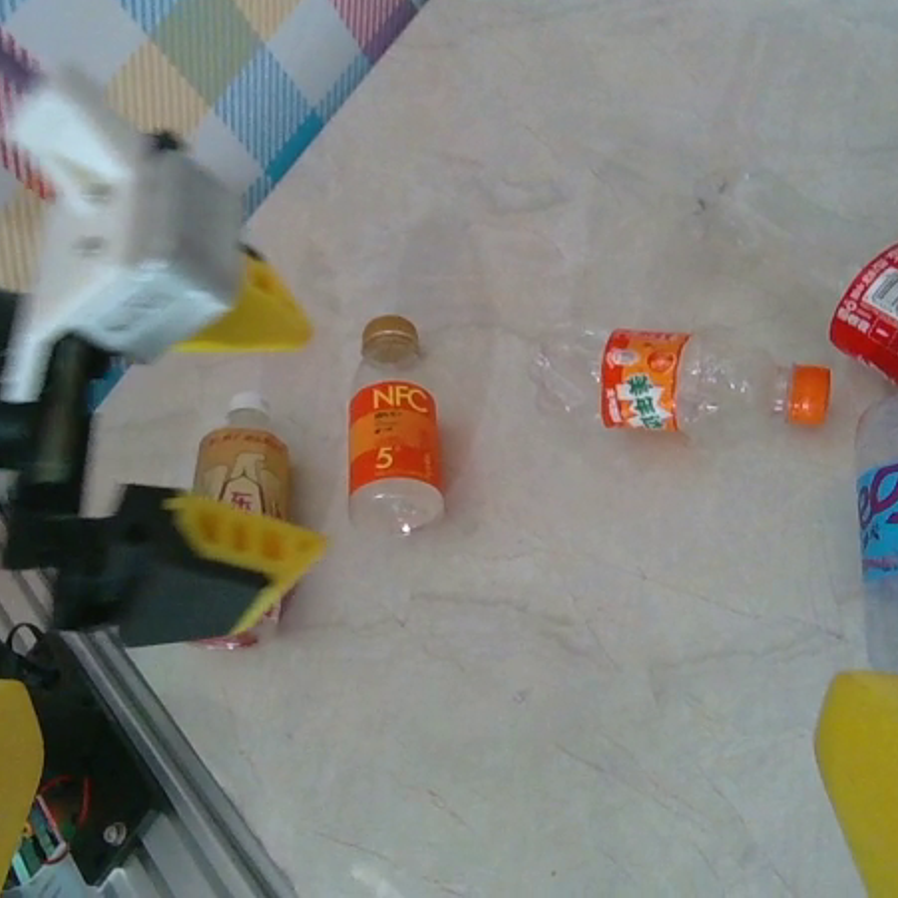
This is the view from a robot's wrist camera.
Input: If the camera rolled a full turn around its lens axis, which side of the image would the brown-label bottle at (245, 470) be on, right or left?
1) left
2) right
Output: 1
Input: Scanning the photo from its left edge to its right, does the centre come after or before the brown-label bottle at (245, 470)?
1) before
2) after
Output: 2
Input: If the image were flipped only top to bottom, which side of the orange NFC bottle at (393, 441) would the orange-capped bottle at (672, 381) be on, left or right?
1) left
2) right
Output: 2
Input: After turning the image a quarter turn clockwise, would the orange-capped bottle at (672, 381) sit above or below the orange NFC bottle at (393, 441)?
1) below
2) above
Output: 1
